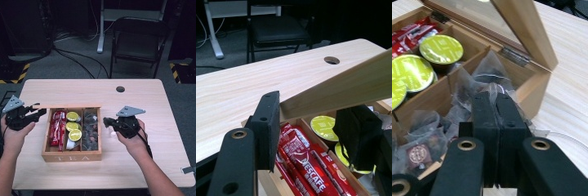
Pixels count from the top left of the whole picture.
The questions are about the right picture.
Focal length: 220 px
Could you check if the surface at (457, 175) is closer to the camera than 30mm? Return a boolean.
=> False
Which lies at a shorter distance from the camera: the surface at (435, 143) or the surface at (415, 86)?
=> The surface at (435, 143).
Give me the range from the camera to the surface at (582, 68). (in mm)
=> 364mm.
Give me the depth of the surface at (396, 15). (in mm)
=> 458mm.
